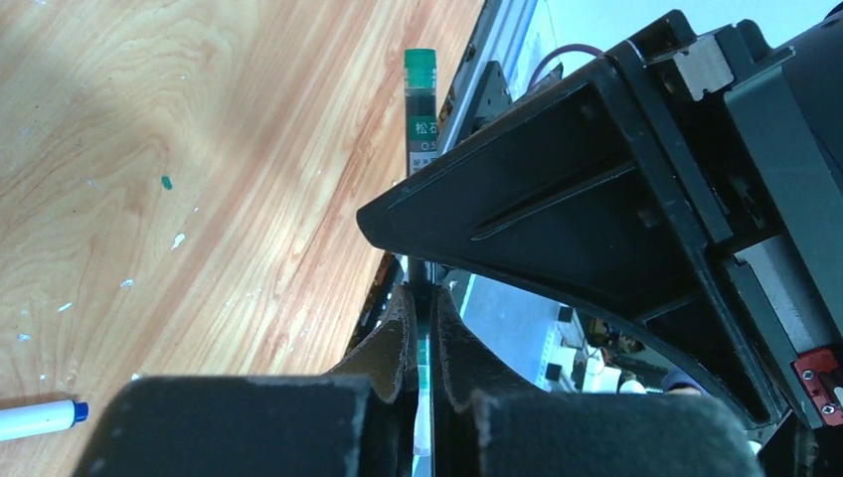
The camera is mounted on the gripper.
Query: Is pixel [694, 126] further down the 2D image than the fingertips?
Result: no
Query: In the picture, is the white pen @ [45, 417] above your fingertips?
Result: no
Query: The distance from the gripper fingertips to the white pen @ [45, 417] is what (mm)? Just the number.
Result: 136
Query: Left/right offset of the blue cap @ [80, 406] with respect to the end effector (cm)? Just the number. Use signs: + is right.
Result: -12.6
